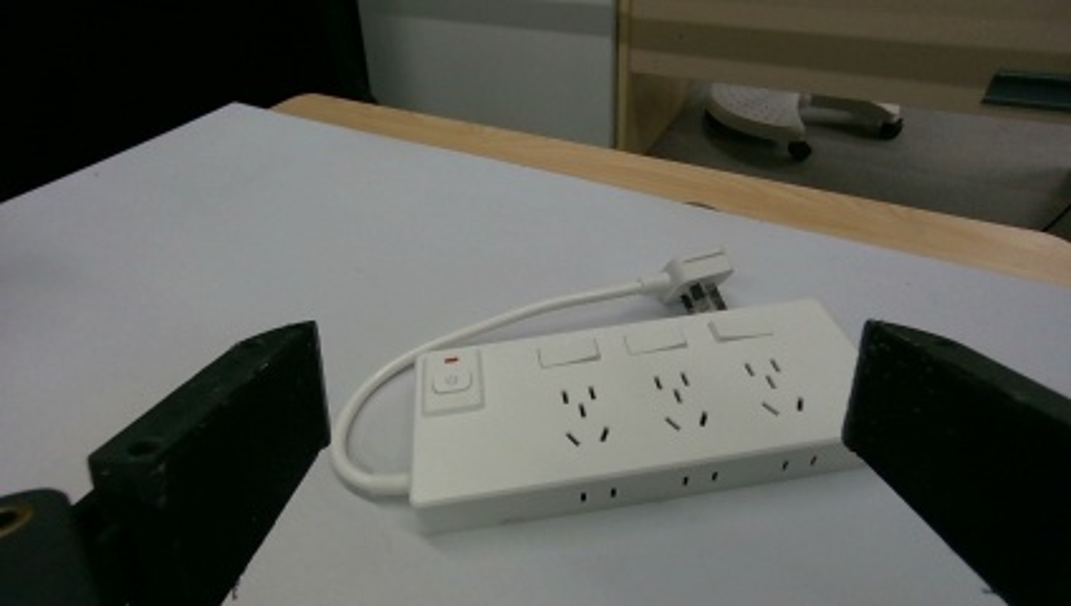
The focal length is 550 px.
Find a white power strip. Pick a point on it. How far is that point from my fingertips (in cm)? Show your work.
Where the fingertips would meet: pixel (577, 334), depth ≈ 11.2 cm
White power strip: pixel (607, 417), depth ≈ 24.2 cm
Ahead = object depth - fingertip depth = 24.2 - 11.2 = 13.0 cm
Right of the fingertips ≈ 2.3 cm
Down from the fingertips ≈ 4.4 cm
Straight-line distance = √(ahead² + right² + down²) = √(13.0² + 2.3² + 4.4²) = 13.9 cm
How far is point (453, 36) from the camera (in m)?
1.63
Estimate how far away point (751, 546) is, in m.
0.22
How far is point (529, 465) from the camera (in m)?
0.23
